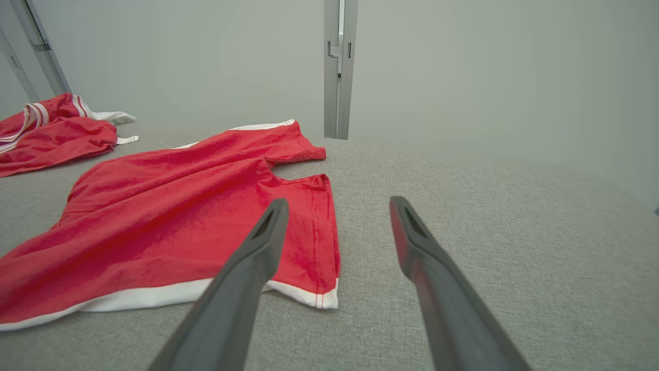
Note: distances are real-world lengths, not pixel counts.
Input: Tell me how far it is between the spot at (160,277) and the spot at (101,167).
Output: Roughly 6.6 inches.
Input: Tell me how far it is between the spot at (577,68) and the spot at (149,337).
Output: Roughly 34.8 inches.
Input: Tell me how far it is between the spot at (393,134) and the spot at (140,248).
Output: Roughly 26.1 inches.
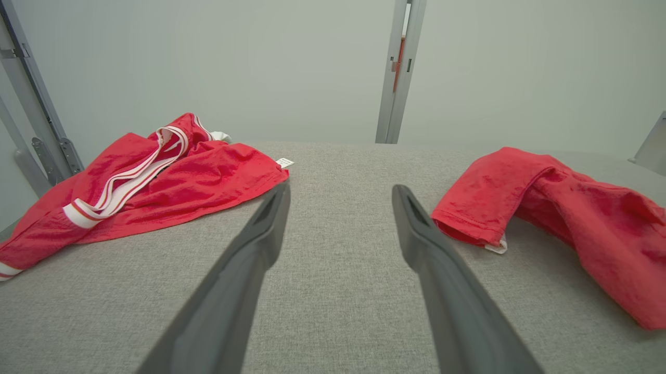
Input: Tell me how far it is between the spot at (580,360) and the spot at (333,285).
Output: Roughly 7.9 inches.
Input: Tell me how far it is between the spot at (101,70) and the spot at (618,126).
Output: Roughly 65.6 inches.
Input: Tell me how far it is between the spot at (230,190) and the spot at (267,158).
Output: Roughly 3.4 inches.
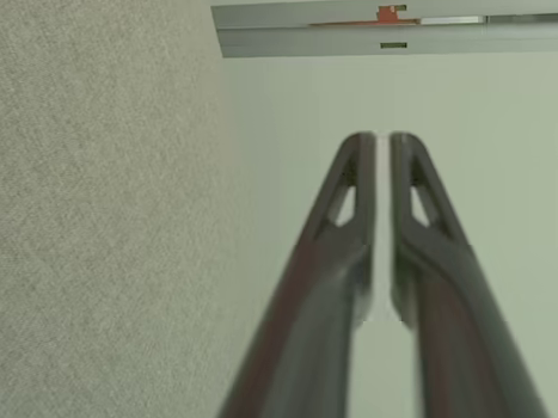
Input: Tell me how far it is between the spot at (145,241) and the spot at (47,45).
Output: Roughly 4.5 inches.
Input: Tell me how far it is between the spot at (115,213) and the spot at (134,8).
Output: Roughly 4.0 inches.
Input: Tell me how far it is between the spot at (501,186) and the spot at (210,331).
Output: Roughly 22.9 inches.
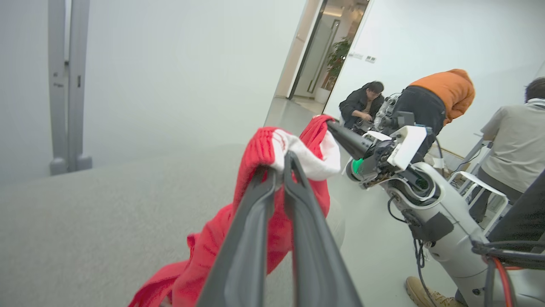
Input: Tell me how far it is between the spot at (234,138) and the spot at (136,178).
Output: Roughly 32.5 inches.
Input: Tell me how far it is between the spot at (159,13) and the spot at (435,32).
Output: Roughly 142.4 inches.
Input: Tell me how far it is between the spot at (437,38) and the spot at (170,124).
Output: Roughly 143.8 inches.
